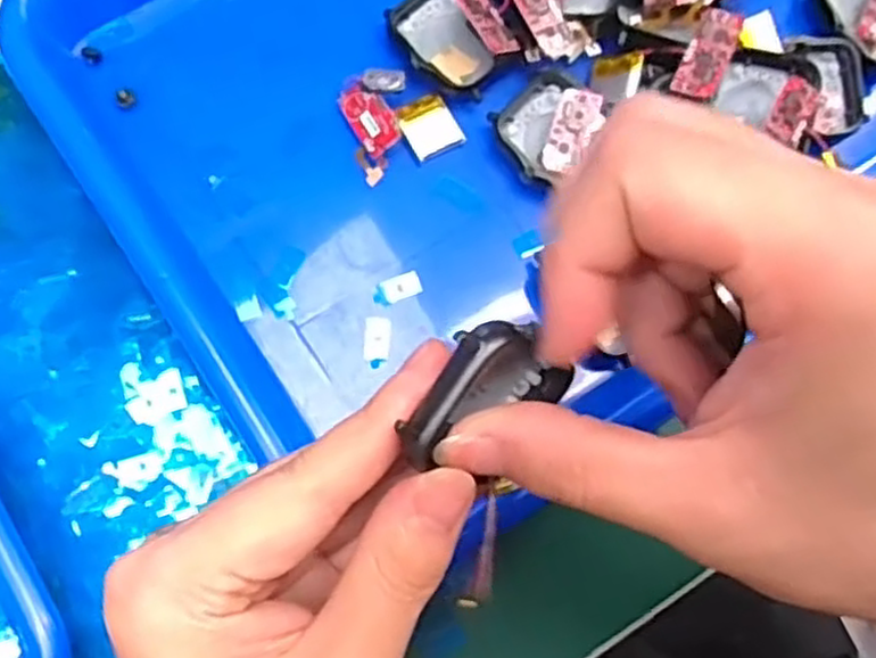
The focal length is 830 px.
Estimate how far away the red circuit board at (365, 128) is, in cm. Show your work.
Edges: (350, 83), (383, 177)
True size: about 3.6 cm
Size in pixels = sqrt((383 - 350)^2 + (177 - 83)^2) = 100 px
Depth = focal length * true size / size in pixels = 830 * 3.6 / 100 = 29.9 cm
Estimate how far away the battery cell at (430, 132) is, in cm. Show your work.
Edges: (416, 100), (443, 152)
True size: about 2.1 cm
Size in pixels = sqrt((443 - 416)^2 + (152 - 100)^2) = 59 px
Depth = focal length * true size / size in pixels = 830 * 2.1 / 59 = 29.5 cm
